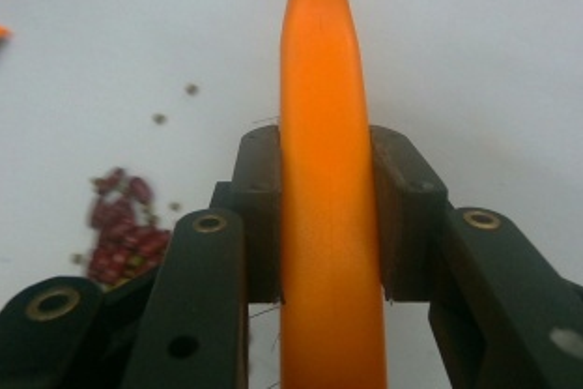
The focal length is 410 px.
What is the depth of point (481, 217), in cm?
7.4
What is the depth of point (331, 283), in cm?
8.2
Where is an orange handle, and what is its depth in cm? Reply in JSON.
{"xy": [331, 311], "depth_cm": 8.0}
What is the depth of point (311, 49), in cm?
9.0
